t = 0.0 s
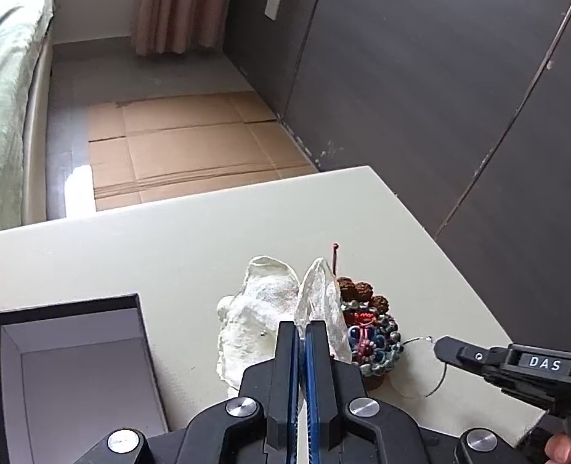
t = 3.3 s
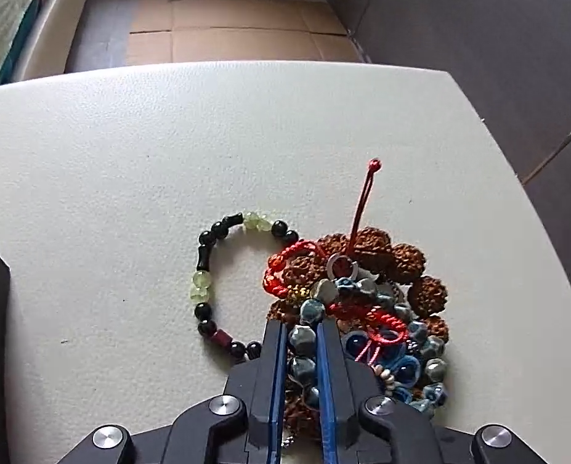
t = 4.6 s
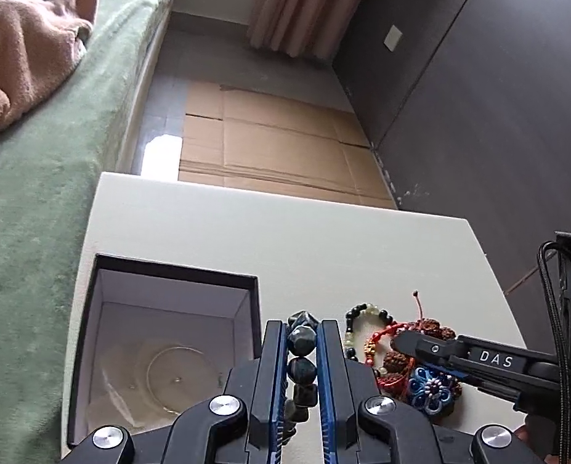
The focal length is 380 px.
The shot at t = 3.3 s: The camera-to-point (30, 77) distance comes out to 45 cm.
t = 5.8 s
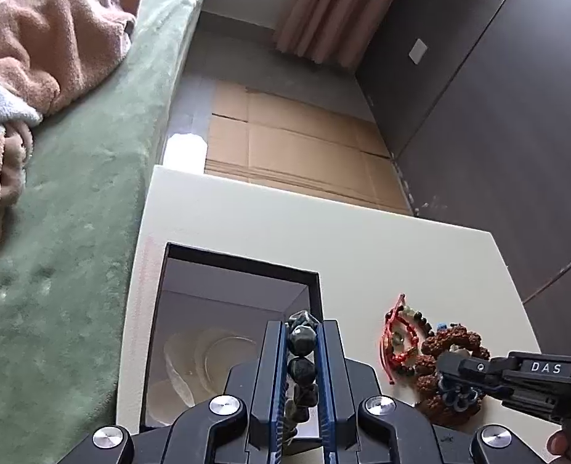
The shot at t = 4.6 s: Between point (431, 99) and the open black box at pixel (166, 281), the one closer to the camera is the open black box at pixel (166, 281).
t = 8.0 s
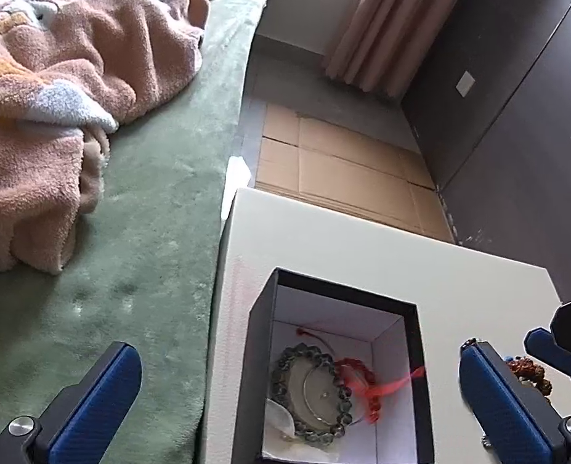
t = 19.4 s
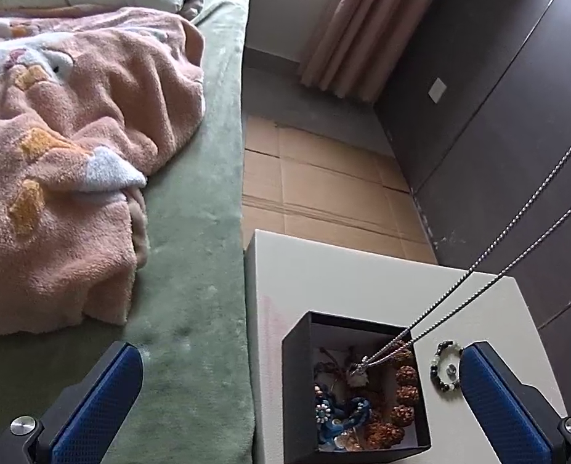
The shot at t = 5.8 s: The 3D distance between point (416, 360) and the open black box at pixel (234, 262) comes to 18 cm.
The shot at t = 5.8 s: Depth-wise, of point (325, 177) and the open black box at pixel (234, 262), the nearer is the open black box at pixel (234, 262).
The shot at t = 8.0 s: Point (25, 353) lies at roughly 19 cm from the camera.
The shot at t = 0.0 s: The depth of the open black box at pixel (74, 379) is 22 cm.
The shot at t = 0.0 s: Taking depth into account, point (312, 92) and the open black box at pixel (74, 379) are 109 cm apart.
